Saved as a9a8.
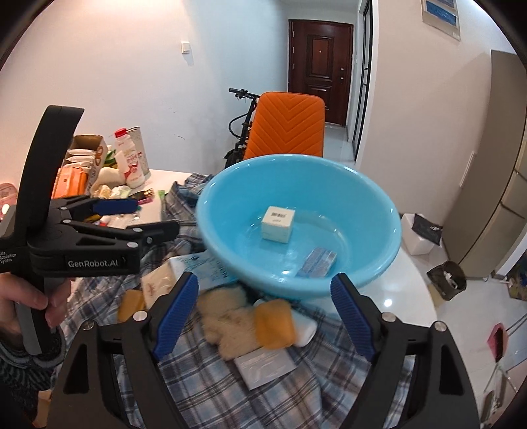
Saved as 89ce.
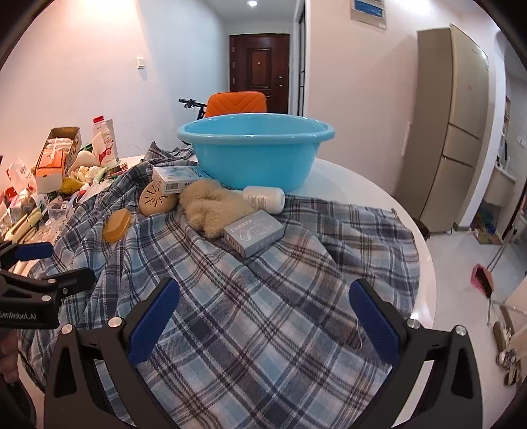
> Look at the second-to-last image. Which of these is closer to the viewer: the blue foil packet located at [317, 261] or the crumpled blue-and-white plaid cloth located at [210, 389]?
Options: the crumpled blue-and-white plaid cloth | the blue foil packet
the crumpled blue-and-white plaid cloth
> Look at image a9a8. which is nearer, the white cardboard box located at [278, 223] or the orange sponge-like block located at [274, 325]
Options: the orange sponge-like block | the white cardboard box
the orange sponge-like block
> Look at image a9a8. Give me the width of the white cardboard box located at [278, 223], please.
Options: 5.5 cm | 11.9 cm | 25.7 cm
5.5 cm
